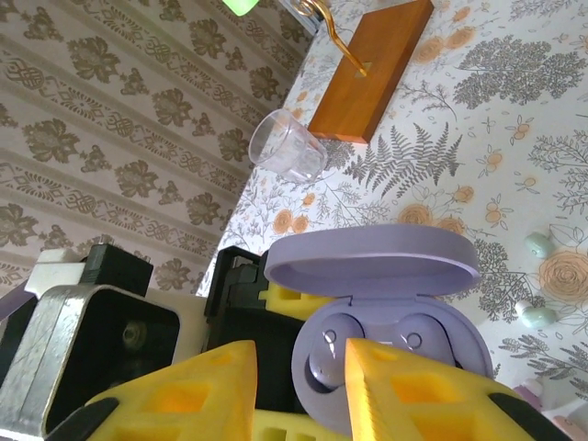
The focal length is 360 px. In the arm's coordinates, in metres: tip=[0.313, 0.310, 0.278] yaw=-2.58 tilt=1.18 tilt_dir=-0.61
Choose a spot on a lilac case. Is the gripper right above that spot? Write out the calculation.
Lilac case: pixel (384, 270)
Going straight down, the gripper lands at: (552, 413)
Gap right in the image ≈ 0.017 m (as if seen from straight overhead; perspective puts the point's pixel left of the landing spot)
Gap up in the image ≈ 0.026 m
Image right, in the arm's axes = (cos(yaw), sin(yaw)) = (cos(-2.58), sin(-2.58)) = (-0.846, -0.533)
Image up, in the arm's axes = (-sin(yaw), cos(yaw)) = (0.533, -0.846)
Move = gap right · image right + gap up · image up = 0.017 · (-0.846, -0.533) + 0.026 · (0.533, -0.846) = (-0.001, -0.031) m
Target = tip + move = (0.313, 0.310) + (-0.001, -0.031) = (0.312, 0.279) m
Length of the move = √((-0.001)² + (-0.031)²) = 0.031 m
Lined up (within 0.02 m)? 0.031 ≥ 0.02, so no
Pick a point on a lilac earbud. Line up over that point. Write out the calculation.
Lilac earbud: pixel (340, 326)
Going straight down, the gripper lands at: (552, 413)
Gap right in the image ≈ -0.001 m
Gap up in the image ≈ 0.013 m
Image right, in the arm's axes = (cos(yaw), sin(yaw)) = (cos(-2.58), sin(-2.58)) = (-0.846, -0.533)
Image up, in the arm's axes = (-sin(yaw), cos(yaw)) = (0.533, -0.846)
Move = gap right · image right + gap up · image up = -0.001 · (-0.846, -0.533) + 0.013 · (0.533, -0.846) = (0.008, -0.010) m
Target = tip + move = (0.313, 0.310) + (0.008, -0.010) = (0.321, 0.300) m
Length of the move = √(0.008² + (-0.010)²) = 0.013 m
Already lined up (within 0.02 m)? 0.013 < 0.02, so yes
